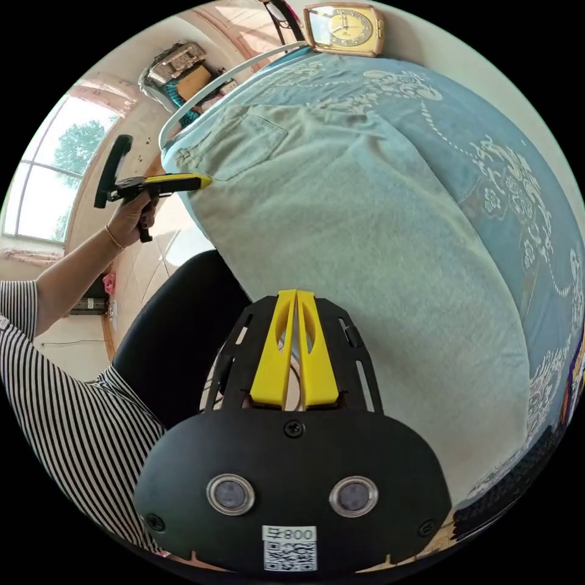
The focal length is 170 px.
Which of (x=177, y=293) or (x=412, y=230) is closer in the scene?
(x=412, y=230)

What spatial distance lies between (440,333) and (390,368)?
75mm

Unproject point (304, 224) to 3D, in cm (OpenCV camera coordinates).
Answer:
(1.9, -10.3, 22.9)

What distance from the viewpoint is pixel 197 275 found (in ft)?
0.965

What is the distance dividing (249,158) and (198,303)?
0.308 metres

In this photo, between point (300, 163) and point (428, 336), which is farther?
point (300, 163)

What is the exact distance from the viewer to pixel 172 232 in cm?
135.1

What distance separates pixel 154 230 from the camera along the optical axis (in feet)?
4.950

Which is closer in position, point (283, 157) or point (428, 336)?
point (428, 336)

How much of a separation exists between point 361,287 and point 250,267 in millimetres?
155

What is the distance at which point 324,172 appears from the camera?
0.736 feet

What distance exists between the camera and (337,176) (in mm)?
217

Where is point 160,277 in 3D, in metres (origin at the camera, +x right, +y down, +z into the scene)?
(-1.261, -0.197, 1.368)

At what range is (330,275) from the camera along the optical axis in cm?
21.1

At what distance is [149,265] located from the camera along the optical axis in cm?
148.3

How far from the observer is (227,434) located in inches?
1.64

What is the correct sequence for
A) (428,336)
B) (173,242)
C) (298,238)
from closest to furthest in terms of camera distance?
(428,336)
(298,238)
(173,242)

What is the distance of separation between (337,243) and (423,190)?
0.513 ft

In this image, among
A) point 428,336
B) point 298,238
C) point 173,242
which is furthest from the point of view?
point 173,242

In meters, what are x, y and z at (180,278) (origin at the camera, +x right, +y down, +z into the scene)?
(-0.211, -0.037, 0.288)

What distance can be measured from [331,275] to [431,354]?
161mm

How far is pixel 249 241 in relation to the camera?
251 millimetres

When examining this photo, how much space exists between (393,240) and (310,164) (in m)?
0.185
